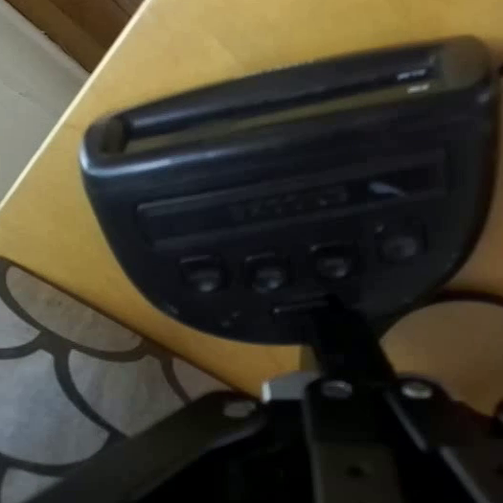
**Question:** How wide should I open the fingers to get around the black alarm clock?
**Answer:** 2.2 inches

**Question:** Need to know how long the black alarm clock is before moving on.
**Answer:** 3.4 inches

